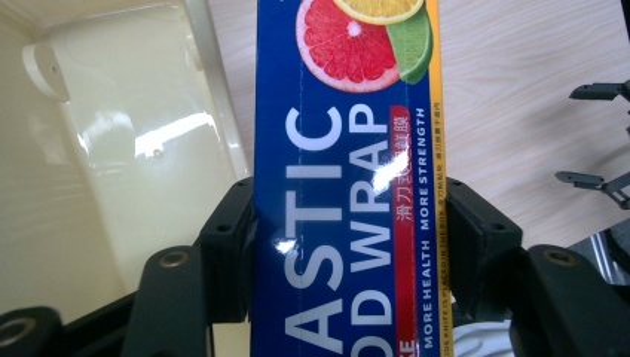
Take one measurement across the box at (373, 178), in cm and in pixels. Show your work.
Actual size ≈ 5.2 cm
Edges: (254, 178), (446, 178)
Apparent size = 446 - 254 = 192 px
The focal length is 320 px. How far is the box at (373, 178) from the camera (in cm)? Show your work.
Distance = focal length * actual size / apparent size = 320 * 5.2 / 192 = 8.7 cm
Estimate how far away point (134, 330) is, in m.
0.049
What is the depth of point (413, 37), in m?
0.092
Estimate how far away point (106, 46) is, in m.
0.314
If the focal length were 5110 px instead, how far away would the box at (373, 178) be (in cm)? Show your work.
Distance = focal length * actual size / apparent size = 5110 * 5.2 / 192 = 138.4 cm
